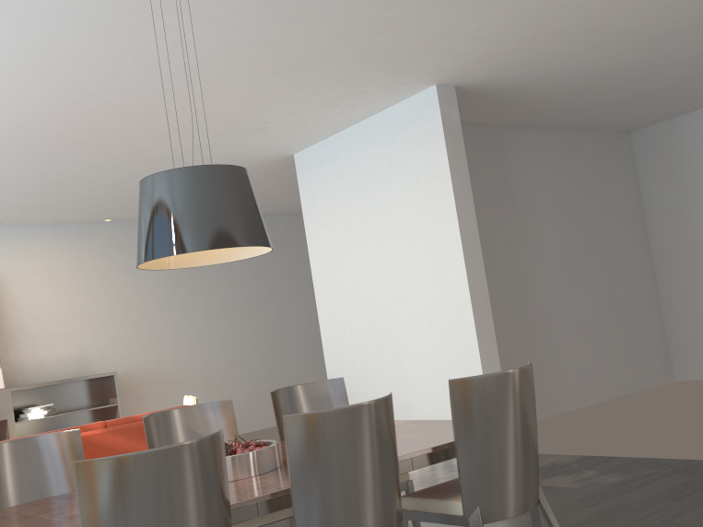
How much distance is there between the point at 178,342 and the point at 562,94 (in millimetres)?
6218

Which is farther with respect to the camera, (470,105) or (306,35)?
(470,105)

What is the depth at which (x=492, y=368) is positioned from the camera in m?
6.75

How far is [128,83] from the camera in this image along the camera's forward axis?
5719 mm

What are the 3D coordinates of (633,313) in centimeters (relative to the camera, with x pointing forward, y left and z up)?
(974, -338, -60)

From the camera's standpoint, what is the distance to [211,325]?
11.6 metres

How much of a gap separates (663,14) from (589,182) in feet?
12.4

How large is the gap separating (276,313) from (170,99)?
641 centimetres

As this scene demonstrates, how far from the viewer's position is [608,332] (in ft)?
30.9

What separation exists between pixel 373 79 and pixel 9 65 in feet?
8.82

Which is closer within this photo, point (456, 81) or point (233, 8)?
point (233, 8)

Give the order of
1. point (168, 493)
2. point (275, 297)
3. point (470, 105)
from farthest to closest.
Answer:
point (275, 297) → point (470, 105) → point (168, 493)

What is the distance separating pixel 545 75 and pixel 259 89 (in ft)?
8.33

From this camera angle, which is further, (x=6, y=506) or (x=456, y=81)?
(x=456, y=81)

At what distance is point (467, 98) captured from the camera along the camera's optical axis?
7468 millimetres

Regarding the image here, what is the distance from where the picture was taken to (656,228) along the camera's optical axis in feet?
33.0

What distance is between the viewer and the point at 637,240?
10009mm

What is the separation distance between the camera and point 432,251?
23.1 ft

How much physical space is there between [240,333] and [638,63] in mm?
6852

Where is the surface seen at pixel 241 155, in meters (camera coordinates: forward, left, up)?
(8.34, 1.11, 1.10)

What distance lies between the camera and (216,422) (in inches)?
161

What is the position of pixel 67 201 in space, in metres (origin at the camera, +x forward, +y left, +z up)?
(9.27, 3.20, 0.70)

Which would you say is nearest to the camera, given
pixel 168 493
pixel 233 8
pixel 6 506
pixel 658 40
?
pixel 168 493
